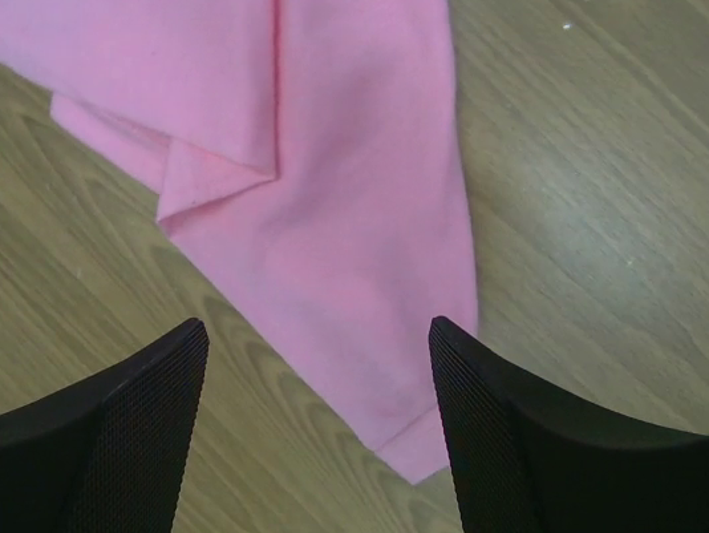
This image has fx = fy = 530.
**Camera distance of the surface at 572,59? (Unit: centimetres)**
19.8 centimeters.

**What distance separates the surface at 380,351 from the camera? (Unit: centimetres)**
23.5 centimeters.

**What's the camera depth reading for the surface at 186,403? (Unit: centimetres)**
12.9 centimeters.

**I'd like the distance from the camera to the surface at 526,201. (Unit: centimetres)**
21.2 centimeters.

